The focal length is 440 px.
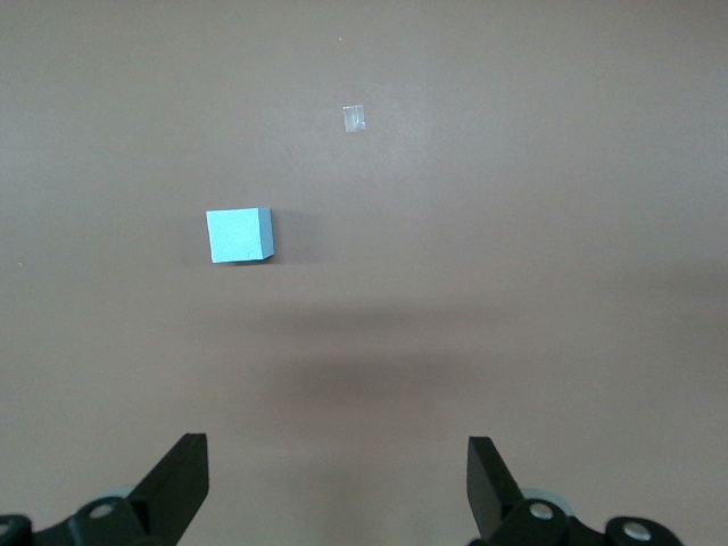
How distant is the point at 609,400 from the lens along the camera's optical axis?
596mm

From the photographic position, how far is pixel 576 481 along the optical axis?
618 mm

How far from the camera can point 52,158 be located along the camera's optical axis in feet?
1.81

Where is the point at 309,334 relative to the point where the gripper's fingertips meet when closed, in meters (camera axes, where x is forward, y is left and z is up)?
(0.423, 0.066, -0.014)

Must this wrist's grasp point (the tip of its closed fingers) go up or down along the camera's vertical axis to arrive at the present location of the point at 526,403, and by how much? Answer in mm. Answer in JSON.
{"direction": "down", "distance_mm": 109}

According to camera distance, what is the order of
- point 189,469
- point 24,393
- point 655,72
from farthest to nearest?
point 24,393
point 655,72
point 189,469

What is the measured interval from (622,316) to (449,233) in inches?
10.01

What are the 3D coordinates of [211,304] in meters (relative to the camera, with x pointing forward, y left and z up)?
(0.583, 0.207, -0.035)

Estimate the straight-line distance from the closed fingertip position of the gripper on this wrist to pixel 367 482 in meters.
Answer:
0.52

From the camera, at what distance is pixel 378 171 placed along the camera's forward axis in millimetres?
546

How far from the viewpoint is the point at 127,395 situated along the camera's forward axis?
60.9cm

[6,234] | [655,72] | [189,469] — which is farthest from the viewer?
[6,234]

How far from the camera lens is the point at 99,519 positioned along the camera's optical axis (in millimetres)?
100

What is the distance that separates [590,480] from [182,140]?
715 mm

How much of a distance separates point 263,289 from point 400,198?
213 millimetres

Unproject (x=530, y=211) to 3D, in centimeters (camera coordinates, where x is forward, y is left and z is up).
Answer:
(55.1, -20.4, 8.4)

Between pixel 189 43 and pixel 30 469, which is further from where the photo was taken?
pixel 30 469

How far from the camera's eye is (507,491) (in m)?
0.11

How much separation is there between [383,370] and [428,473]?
168 mm

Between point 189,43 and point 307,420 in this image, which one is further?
point 307,420

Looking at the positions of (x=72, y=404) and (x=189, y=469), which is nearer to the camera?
(x=189, y=469)

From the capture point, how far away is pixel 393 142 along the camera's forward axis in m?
0.54

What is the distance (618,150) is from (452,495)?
510 mm

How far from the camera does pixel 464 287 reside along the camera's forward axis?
0.57 m

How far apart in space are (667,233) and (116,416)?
777 millimetres

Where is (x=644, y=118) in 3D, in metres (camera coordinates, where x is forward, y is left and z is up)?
(0.527, -0.334, 0.192)

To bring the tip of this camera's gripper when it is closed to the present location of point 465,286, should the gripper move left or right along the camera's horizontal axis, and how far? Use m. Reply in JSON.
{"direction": "right", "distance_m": 0.137}
